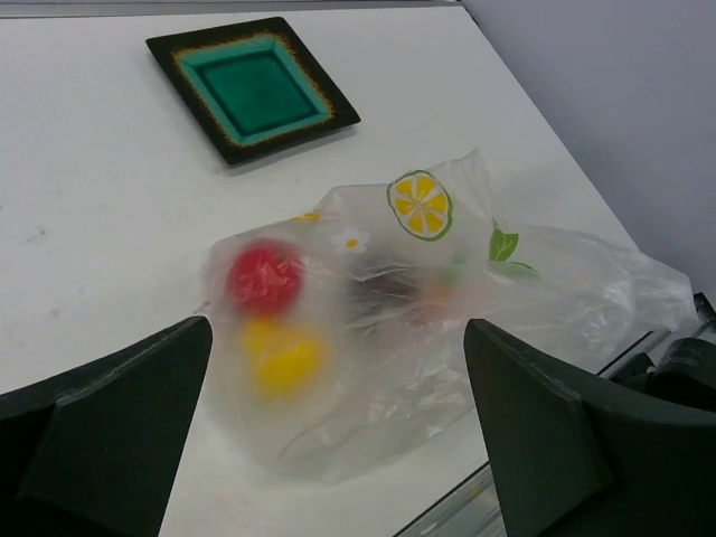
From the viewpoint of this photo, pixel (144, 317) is 0.431 metres away.
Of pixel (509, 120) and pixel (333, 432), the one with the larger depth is pixel (509, 120).
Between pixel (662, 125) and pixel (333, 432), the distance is 0.715 metres.
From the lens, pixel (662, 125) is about 0.707 metres away.
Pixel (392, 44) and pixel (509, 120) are 0.243 metres apart.
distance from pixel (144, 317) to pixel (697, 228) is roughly 0.838 metres
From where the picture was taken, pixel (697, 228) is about 0.718 metres away.
